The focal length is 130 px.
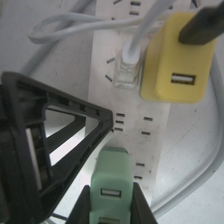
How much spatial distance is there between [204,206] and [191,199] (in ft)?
0.065

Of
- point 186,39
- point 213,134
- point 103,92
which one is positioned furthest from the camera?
point 213,134

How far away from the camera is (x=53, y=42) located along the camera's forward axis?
121 mm

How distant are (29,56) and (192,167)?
0.214 metres

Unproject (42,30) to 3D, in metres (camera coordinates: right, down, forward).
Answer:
(-0.071, -0.077, 0.119)

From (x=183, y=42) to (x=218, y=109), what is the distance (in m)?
0.119

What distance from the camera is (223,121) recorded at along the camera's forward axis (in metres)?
0.156

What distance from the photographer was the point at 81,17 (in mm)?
111

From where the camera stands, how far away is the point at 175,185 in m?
0.161

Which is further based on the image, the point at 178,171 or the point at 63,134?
the point at 178,171

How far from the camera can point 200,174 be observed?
162mm

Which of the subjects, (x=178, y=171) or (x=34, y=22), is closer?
(x=34, y=22)

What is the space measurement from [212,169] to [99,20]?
19.1 centimetres

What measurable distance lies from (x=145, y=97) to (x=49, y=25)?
11.4 cm

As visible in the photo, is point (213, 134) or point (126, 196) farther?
point (213, 134)

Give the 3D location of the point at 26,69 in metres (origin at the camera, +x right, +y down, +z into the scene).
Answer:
(-0.089, -0.041, 0.120)

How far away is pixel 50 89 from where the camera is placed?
63 millimetres

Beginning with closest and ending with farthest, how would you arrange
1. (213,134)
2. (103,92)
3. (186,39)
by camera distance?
(186,39), (103,92), (213,134)

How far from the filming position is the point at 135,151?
0.376 feet

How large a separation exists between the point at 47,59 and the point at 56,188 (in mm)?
113

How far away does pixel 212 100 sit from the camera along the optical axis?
0.151 meters

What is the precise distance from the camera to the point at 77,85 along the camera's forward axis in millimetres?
130

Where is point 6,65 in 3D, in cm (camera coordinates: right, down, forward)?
(-11.1, -4.5, 11.7)
